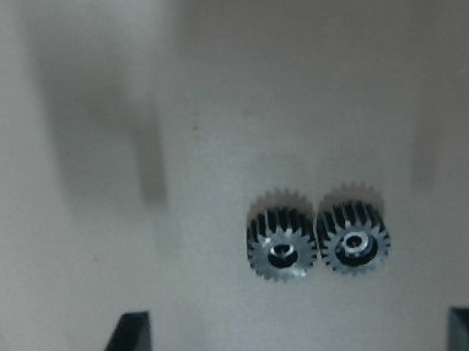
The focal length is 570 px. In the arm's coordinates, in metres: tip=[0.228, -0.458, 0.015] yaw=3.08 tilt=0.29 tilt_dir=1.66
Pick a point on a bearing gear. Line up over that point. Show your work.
Bearing gear: pixel (354, 239)
Going straight down, the gripper lands at: (288, 280)
Error right in the picture ≈ 0.021 m
Error up in the picture ≈ 0.011 m
Picture right, in the arm's axes = (cos(yaw), sin(yaw)) = (cos(3.08), sin(3.08)) = (-0.998, 0.062)
Picture up, in the arm's axes = (-sin(yaw), cos(yaw)) = (-0.062, -0.998)
Move = error right × picture right + error up × picture up = 0.021 × (-0.998, 0.062) + 0.011 × (-0.062, -0.998) = (-0.022, -0.010) m
Target = tip + move = (0.228, -0.458) + (-0.022, -0.010) = (0.206, -0.468) m
Length of the move = √((-0.022)² + (-0.010)²) = 0.024 m
Lined up before moving (within 0.02 m)? 0.024 ≥ 0.02, so no
